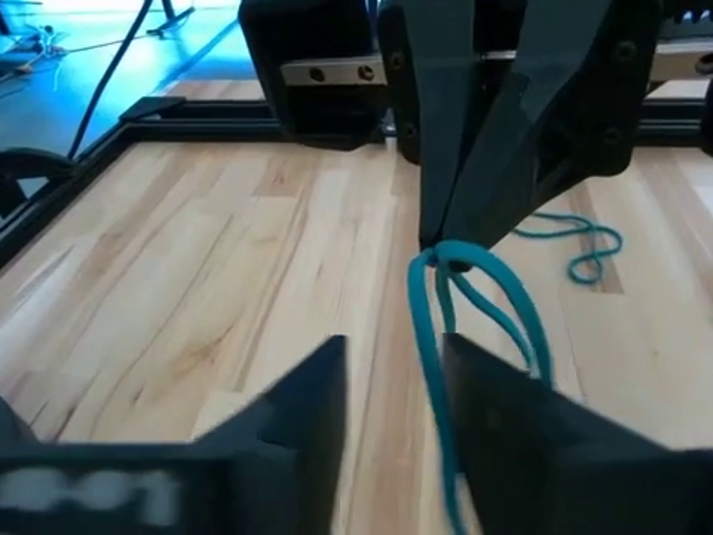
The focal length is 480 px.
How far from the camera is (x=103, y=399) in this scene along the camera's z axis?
0.295 meters

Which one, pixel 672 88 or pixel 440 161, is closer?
pixel 440 161

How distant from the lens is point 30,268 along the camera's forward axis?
1.307 ft

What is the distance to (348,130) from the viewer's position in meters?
0.193

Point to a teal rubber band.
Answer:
(473, 321)

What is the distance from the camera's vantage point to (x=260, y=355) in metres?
0.312

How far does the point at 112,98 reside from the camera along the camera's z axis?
113.50 inches

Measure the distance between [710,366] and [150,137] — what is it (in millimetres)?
571

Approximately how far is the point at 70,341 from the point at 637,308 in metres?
0.388

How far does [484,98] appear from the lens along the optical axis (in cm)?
13.7

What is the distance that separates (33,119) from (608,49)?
11.557ft

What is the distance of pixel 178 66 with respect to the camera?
10.582 feet

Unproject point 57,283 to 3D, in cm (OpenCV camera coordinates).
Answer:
(-23.9, 1.2, 38.1)

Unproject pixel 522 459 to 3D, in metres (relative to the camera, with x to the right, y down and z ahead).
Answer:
(0.023, 0.027, 0.068)

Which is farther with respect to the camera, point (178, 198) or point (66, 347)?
point (178, 198)

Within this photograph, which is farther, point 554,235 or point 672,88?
point 672,88

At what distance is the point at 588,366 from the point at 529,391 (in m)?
0.243

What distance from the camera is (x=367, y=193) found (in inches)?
17.61
